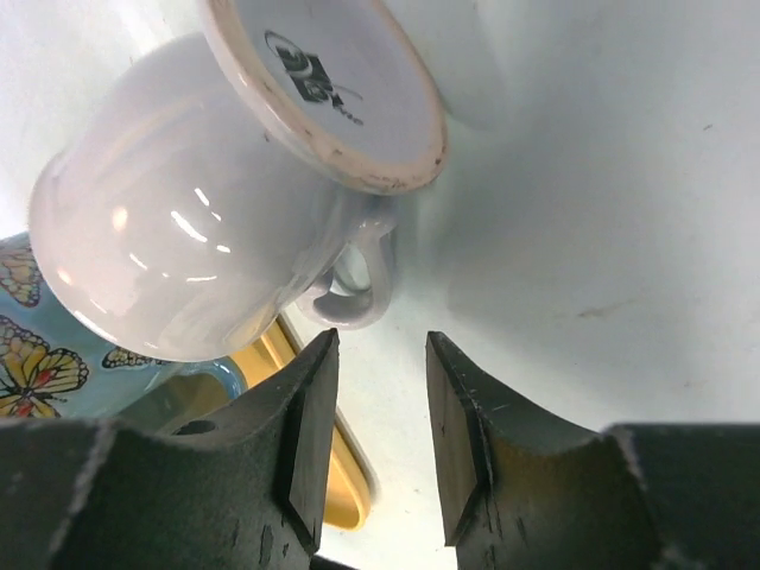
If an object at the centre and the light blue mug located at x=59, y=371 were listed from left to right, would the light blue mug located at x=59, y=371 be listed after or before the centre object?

before

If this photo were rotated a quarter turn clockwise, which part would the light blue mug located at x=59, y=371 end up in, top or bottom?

top

